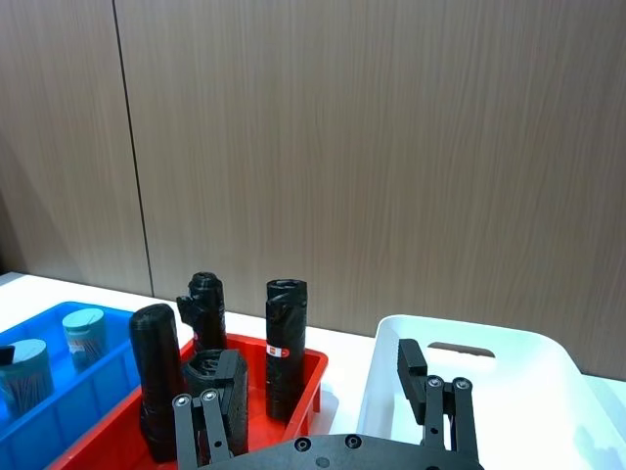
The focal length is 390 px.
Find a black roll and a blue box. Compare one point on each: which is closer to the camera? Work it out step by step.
Black roll: pixel (286, 305), depth ≈ 41.2 cm
Blue box: pixel (35, 438), depth ≈ 37.0 cm
Comparison: 37.0 < 41.2
Closer to the camera: blue box
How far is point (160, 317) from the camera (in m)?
0.357
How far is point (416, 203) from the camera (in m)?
0.543
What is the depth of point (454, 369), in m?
0.459
